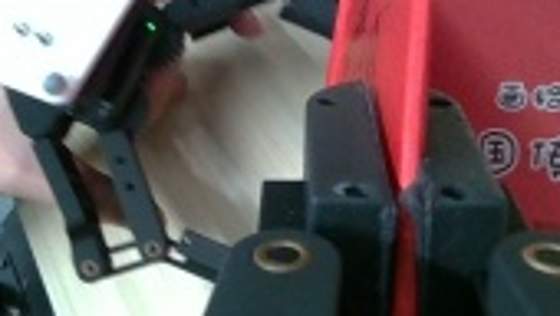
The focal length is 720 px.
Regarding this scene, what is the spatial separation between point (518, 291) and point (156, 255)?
0.200 metres

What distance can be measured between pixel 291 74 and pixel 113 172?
8.9cm

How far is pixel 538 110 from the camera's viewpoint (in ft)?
0.709

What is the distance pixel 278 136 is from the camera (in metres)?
0.296

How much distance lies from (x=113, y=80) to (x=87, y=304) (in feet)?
0.411

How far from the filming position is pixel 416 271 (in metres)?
0.078

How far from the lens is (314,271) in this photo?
6.9 centimetres

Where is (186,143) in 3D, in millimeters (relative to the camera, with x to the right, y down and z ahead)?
(-42, -7, 329)

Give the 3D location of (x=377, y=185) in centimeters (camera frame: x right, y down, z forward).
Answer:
(1.1, 0.3, 8.1)

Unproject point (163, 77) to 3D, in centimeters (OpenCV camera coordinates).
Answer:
(-5.1, -3.6, 31.5)

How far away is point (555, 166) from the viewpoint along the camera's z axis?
0.210m

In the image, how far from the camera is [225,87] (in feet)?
1.067

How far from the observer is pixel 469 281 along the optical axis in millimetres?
77

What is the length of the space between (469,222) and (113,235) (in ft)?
0.917

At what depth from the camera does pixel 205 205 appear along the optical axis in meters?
0.307

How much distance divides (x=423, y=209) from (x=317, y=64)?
22.4 centimetres

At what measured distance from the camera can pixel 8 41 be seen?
202 millimetres

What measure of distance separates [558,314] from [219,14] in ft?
0.722
